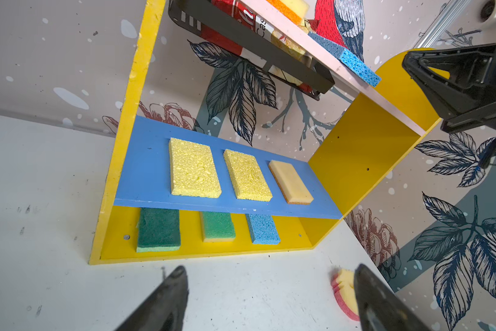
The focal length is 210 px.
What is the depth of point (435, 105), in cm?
23.4
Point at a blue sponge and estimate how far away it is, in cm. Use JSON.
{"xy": [341, 52], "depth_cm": 26.7}
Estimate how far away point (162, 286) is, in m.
0.079
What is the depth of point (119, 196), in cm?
26.4
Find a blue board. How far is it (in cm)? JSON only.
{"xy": [145, 178], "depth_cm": 30.5}
